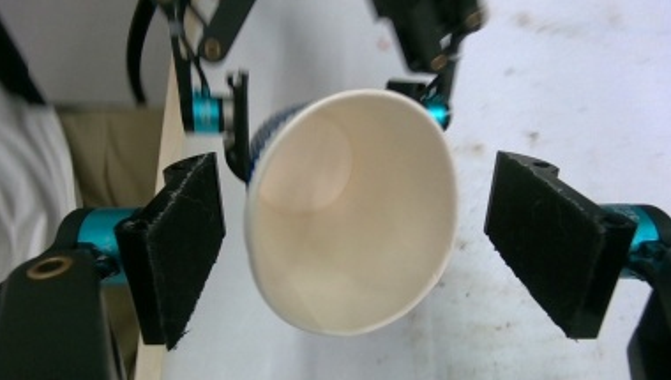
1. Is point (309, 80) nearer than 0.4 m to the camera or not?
yes
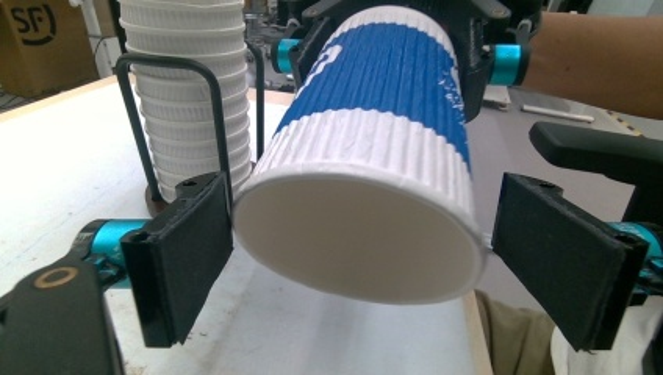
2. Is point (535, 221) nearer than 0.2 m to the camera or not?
yes
